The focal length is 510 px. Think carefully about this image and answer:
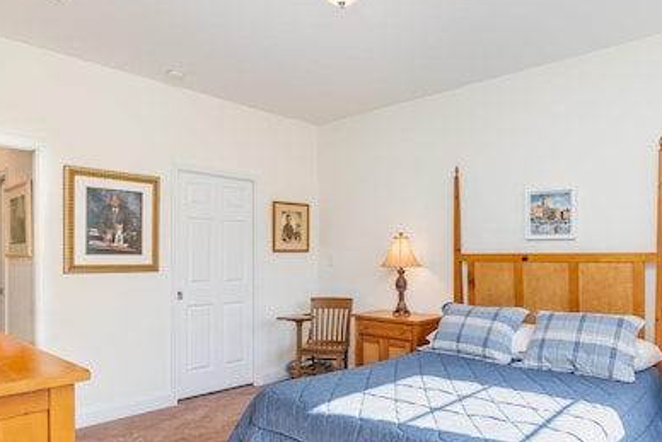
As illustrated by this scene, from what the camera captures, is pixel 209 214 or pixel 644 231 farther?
pixel 209 214

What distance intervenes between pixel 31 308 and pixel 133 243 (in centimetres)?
86

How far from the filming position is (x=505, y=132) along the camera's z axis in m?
4.02

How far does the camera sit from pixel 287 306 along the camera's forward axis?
531 centimetres

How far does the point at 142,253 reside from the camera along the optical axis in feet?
14.3

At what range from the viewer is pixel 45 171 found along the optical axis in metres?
3.94

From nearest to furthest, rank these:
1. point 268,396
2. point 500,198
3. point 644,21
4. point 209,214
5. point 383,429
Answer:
point 383,429 → point 268,396 → point 644,21 → point 500,198 → point 209,214

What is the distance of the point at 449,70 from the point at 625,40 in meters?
1.24

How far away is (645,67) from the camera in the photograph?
3.26m

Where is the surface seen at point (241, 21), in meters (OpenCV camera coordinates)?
(-0.53, -1.20, 3.30)

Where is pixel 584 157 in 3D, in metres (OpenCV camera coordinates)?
(1.83, -0.45, 3.53)

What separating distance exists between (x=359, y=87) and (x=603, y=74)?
1912 millimetres

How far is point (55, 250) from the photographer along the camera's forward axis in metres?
3.94

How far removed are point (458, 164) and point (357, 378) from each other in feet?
7.50

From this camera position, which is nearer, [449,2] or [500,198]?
[449,2]

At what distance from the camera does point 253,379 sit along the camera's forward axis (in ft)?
16.5

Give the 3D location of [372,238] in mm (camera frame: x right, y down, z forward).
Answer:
(433, 182, 5048)

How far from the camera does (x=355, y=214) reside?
5231 millimetres

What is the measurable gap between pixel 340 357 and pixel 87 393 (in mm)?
2001

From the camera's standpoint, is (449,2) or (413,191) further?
(413,191)

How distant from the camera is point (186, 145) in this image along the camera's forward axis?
468 cm

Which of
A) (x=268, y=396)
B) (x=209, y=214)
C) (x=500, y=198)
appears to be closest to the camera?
(x=268, y=396)

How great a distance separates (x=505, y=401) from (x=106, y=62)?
12.1 ft
